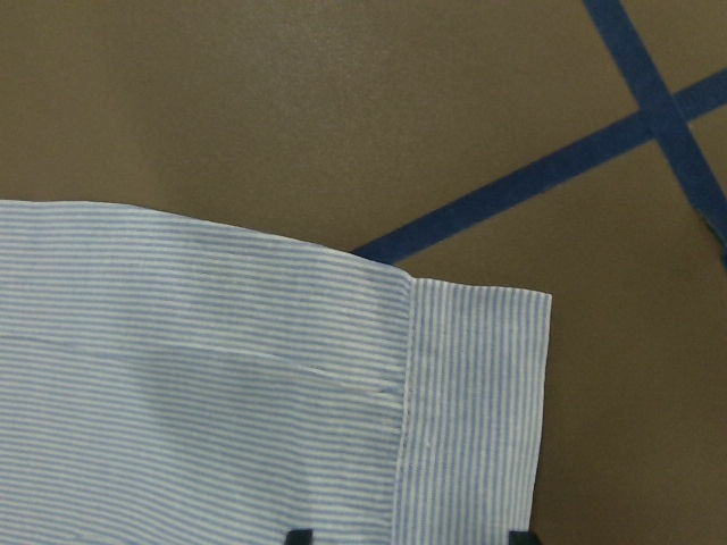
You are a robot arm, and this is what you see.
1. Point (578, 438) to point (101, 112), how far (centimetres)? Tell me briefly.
The estimated distance from point (101, 112) to point (578, 438) is 19.9 cm.
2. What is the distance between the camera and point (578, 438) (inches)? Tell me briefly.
The range from the camera to point (578, 438) is 6.4 in.
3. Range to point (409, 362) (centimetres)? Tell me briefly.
Seen from the camera, point (409, 362) lies at a depth of 16.7 cm.
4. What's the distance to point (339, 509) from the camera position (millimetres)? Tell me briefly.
Relative to the camera, point (339, 509) sits at a depth of 164 mm.
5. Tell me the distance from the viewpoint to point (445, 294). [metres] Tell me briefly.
Measured from the camera, point (445, 294) is 0.168 m away.
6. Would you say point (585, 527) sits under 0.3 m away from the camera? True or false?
True.
